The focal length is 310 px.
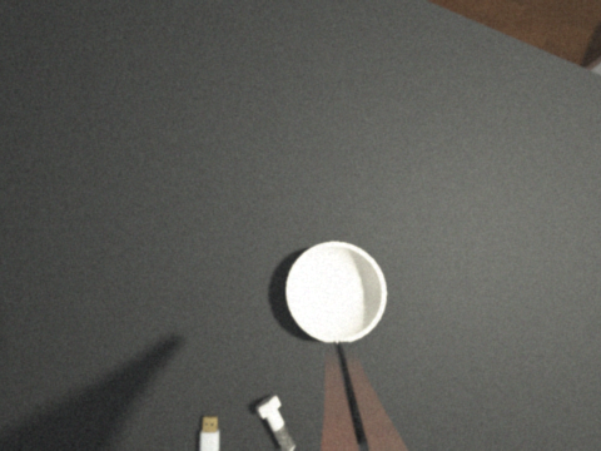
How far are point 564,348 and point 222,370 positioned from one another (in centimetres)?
31.0

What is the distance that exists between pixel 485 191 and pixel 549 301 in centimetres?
11.4

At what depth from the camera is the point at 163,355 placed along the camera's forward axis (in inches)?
11.84

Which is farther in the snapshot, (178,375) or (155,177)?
(155,177)

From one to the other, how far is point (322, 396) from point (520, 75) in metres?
0.38

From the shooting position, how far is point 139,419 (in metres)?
0.29

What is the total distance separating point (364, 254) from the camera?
0.28m

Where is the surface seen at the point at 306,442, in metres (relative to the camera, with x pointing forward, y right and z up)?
(0.283, 0.004, -0.197)

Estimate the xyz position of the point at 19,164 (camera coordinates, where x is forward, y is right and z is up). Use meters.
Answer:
(0.343, -0.325, 0.070)

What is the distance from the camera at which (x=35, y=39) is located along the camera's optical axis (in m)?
0.37

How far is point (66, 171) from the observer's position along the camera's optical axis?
33.9 centimetres

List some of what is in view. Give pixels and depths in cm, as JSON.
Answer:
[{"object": "plug", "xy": [209, 434], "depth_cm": 27.7}, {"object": "bolt", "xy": [276, 421], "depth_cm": 27.3}, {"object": "bowl", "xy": [336, 292], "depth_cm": 30.1}]

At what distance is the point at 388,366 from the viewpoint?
291 millimetres

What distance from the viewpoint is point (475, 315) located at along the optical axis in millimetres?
296

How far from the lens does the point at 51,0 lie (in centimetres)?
38.1

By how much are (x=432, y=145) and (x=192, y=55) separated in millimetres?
287
